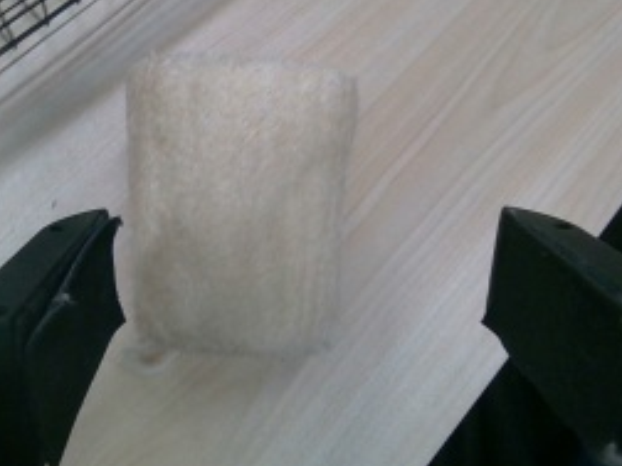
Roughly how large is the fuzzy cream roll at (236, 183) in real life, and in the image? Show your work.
Physical span: about 7.1 cm
Edge pixels: (227, 352), (244, 59)
Apparent span = sqrt((244 - 227)^2 + (352 - 59)^2) = 293 px
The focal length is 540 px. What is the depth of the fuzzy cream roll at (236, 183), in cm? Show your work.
Distance = focal length * physical span / apparent span = 540 * 7.1 / 293 = 13.1 cm
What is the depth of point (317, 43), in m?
0.21
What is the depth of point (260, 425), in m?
0.19
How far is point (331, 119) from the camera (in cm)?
13.6
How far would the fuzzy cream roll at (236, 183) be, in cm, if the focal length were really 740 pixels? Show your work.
Distance = focal length * physical span / apparent span = 740 * 7.1 / 293 = 17.9 cm
